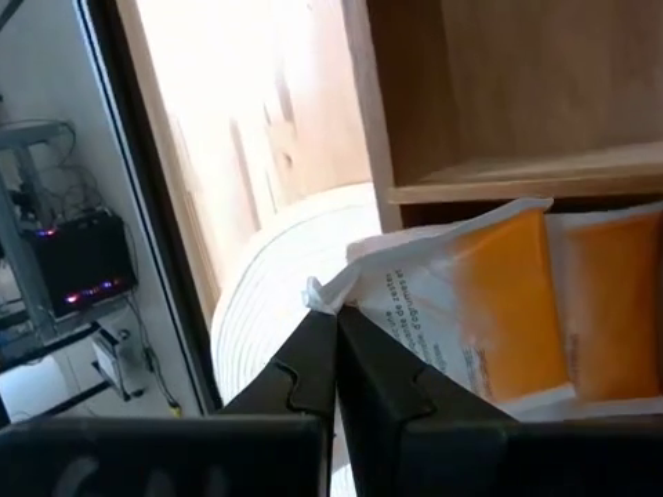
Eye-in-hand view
Question: Along the viewing direction, how far away is the orange-and-white tea sachet seen at 520,311?
A. 0.197 metres
B. 0.658 metres
C. 0.108 metres
D. 0.360 metres
Answer: C.

Question: I'd like the distance from the camera to the point at 105,83.
A. 0.133 metres
B. 0.030 metres
C. 0.281 metres
D. 0.063 metres
Answer: C.

Question: Straight-line distance, the point at 90,118 to the orange-and-white tea sachet seen at 520,311?
A. 4.052 metres
B. 2.675 metres
Answer: B.

Question: The point at 105,83 is how far from the point at 149,163?
A. 0.057 metres
B. 0.119 metres
Answer: A.

Question: Looking at this photo, what's the depth of the point at 520,340?
A. 0.110 metres
B. 0.165 metres
C. 0.374 metres
D. 0.249 metres
Answer: A.

Question: Tell me: the point at 90,118 or the point at 116,54, which is nearer the camera?
A. the point at 116,54
B. the point at 90,118
Answer: A.

Question: What's the length of the vector from the point at 43,253 to the point at 170,358?
A. 0.920 metres
B. 0.596 metres
Answer: A.

